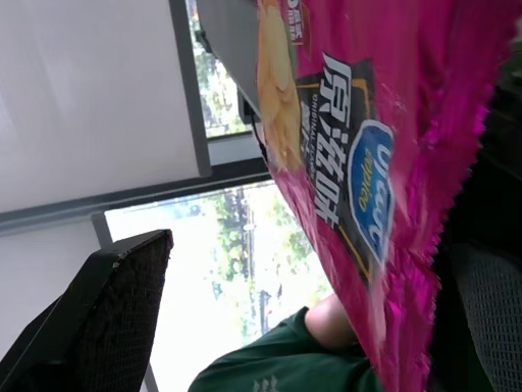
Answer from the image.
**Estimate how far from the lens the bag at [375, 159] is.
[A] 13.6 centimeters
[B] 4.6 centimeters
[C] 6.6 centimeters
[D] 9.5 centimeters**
[D]

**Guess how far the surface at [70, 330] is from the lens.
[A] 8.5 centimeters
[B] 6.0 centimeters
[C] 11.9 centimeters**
[B]

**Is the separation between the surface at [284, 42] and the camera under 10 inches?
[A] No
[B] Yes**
[B]

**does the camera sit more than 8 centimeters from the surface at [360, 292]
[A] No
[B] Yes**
[B]

